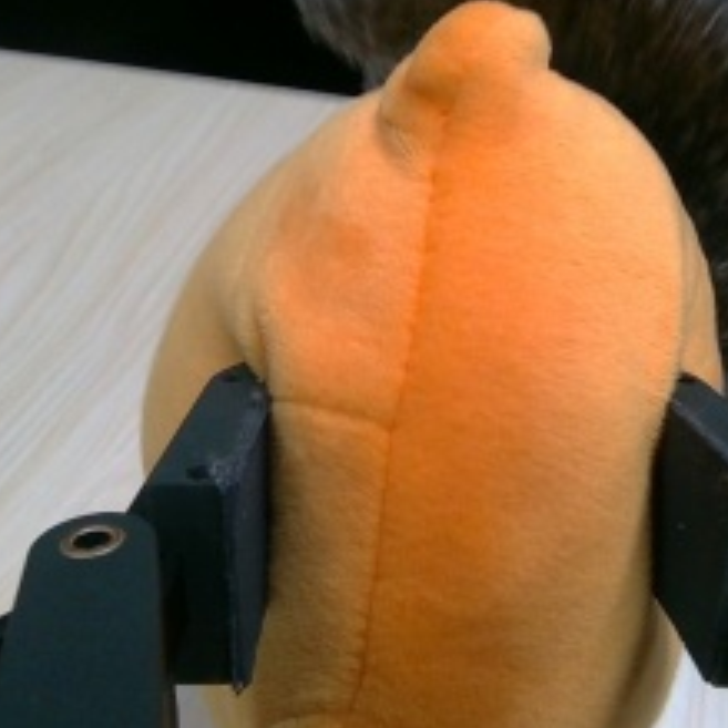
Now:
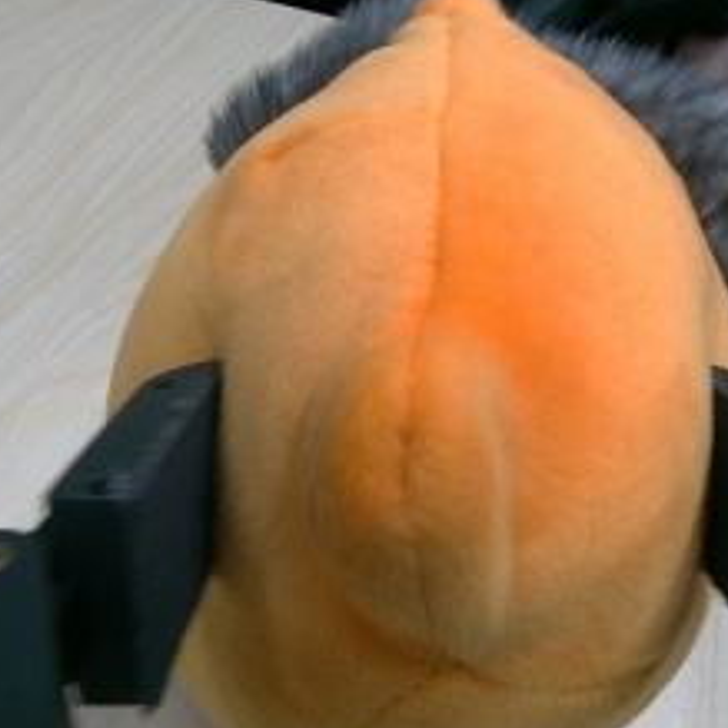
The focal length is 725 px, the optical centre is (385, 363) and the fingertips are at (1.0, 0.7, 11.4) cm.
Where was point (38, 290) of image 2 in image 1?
[100, 397]
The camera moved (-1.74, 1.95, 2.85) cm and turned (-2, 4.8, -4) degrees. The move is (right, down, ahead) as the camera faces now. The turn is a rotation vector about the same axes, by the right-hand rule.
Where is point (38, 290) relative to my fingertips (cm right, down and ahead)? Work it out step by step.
In image 1: (100, 397)
Lens distortion: small
Corrected for the turn = (100, 397) rotated by (2, -4.8, 4) degrees = (27, 350)
Shift in y = 350 - 290 = 60 px
Pixels from centre = 350 - 363 = -13 px
Depth = (focal length · move down - pixels from centre · move ahead) / shift = (725 · 1.95 - (-13) · 2.85) / 60 = (1413.75 - (-37.05)) / 60 = 1450.8 / 60 = 24.2 cm
Right of the camera = (x - centre x) · depth / focal length = (38 - 385) · 24.2 / 725 = -11.6 cm
Down from the camera = (y - centre y) · depth / focal length = (290 - 363) · 24.2 / 725 = -2.4 cm
From the fingertips = (right, down, depth) - fingertips = (-11.6, -2.4, 24.2) - (1.0, 0.7, 11.4) = (-12.6, -3.1, 12.8) cm
Is that point where the fingertips would close? no
